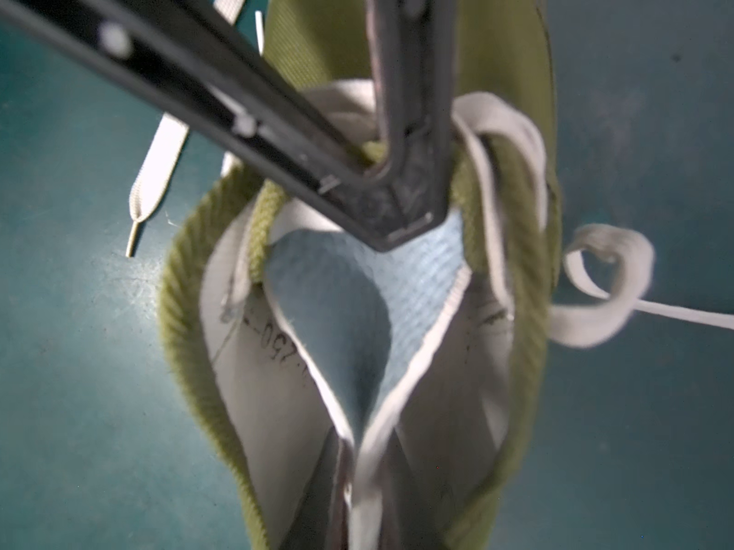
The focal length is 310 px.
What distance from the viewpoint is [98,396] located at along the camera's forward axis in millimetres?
152

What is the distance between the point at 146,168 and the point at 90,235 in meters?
0.043

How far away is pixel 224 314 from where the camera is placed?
6.0cm

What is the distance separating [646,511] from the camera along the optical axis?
15.8cm

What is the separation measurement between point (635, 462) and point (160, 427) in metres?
0.235

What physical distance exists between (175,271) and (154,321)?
126mm

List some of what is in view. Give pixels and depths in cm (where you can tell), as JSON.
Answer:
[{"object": "shoe", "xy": [186, 305], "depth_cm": 5.3}, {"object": "insole", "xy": [335, 309]}]

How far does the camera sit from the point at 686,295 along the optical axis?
0.496ft

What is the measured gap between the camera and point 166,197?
0.478 ft

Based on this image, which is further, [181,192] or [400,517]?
[181,192]

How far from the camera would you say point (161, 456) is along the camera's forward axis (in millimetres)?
154

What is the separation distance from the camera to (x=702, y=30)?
14.4 cm

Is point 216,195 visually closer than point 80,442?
Yes

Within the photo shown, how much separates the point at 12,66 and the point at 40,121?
2.8cm

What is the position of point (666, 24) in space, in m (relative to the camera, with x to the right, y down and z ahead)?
(0.132, -0.104, 0.143)

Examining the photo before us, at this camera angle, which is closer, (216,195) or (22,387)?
(216,195)

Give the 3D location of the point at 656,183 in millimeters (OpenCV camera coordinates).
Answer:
(131, -39, 148)

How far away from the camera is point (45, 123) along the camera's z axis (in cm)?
14.3
